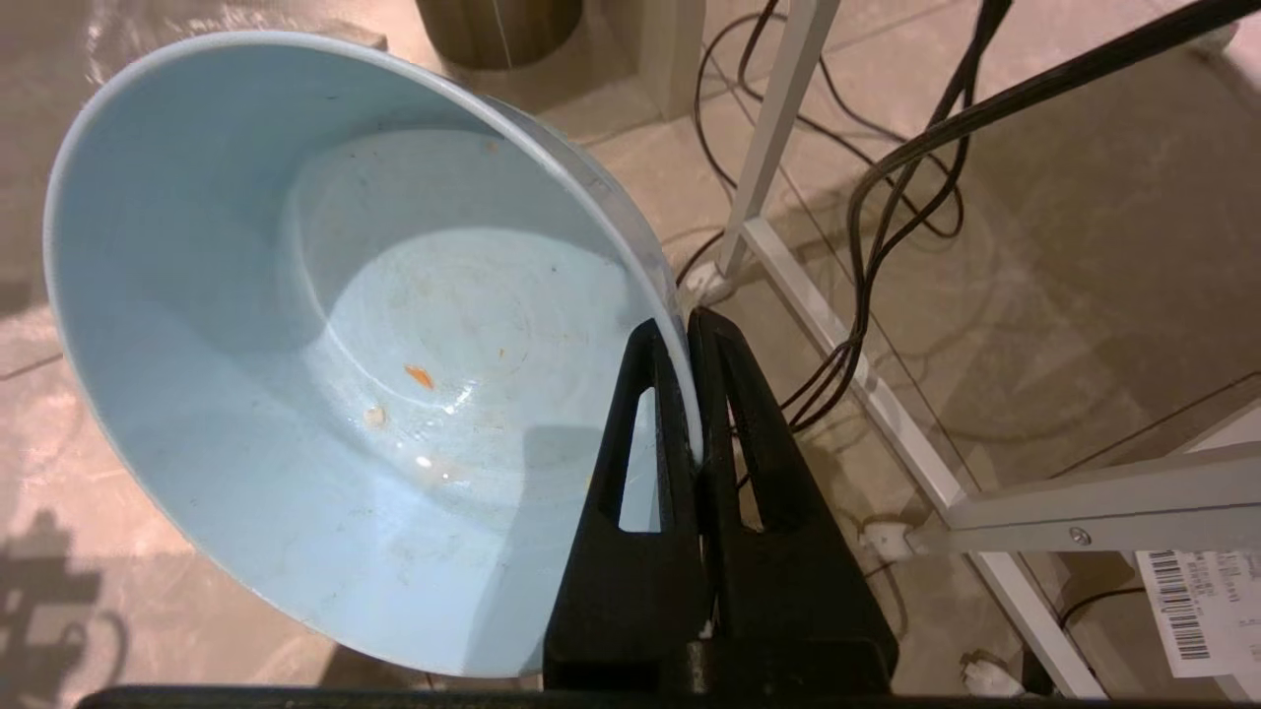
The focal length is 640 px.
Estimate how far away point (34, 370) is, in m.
0.73
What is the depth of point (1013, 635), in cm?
66.1
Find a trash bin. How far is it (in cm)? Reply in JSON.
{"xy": [488, 32], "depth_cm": 79.7}
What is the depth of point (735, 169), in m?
0.81
